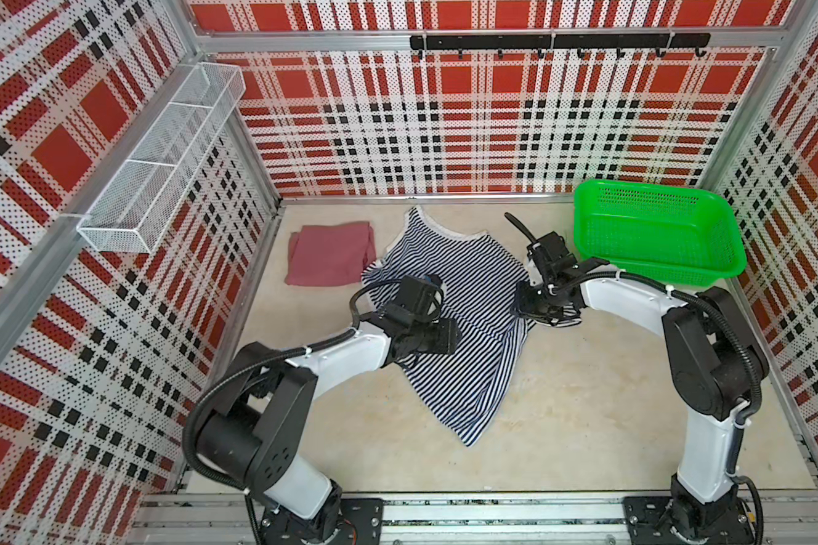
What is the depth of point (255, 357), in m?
0.482
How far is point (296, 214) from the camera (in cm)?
121.7
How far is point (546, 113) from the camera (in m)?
1.091
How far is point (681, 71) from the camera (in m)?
0.992
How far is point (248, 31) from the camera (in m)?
0.911
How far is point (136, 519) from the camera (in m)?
0.759
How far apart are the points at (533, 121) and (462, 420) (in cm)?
70.7
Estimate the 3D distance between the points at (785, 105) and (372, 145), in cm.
93.9
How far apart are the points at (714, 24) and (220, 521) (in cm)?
130.4
